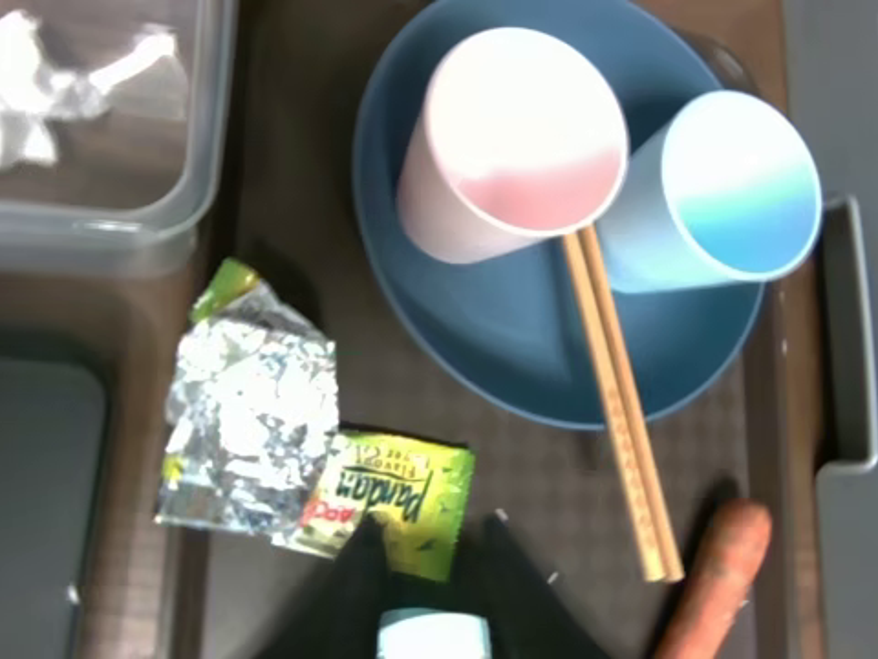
Would the gripper's fingertips pass the carrot on a forward move of 100 millimeters? Reply YES or NO.
NO
Toward the pink cup: must the carrot shift left or right in the frame?
left
Locate the foil wrapper first; is the pink cup on its left or right side in the image?
right
To put the pink cup at the foil wrapper, which way in the frame must it move? Answer with up or down.
down
The carrot doesn't move. Which direction in the frame, up or down, does the foil wrapper have to travel to reach it?
down
